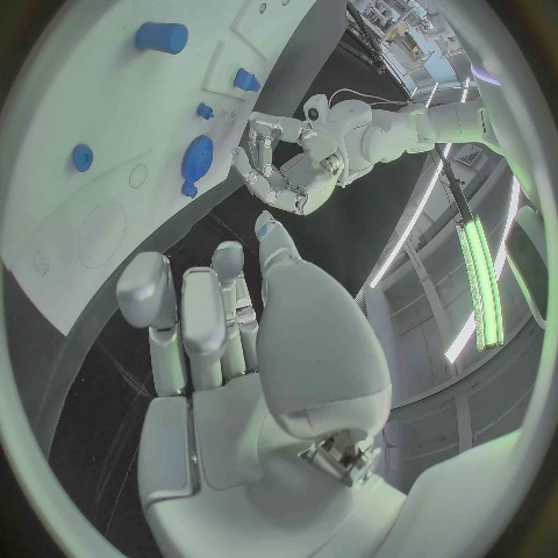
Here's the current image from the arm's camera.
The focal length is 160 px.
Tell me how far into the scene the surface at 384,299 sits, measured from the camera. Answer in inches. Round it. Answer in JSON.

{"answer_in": 89}

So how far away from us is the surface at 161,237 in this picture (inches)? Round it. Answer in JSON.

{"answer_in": 9}

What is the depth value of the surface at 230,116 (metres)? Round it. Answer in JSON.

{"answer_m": 0.21}

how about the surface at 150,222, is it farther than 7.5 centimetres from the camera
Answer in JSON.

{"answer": true}

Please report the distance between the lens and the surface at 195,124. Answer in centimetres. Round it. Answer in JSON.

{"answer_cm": 15}

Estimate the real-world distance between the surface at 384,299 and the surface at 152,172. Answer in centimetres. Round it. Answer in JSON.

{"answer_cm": 295}

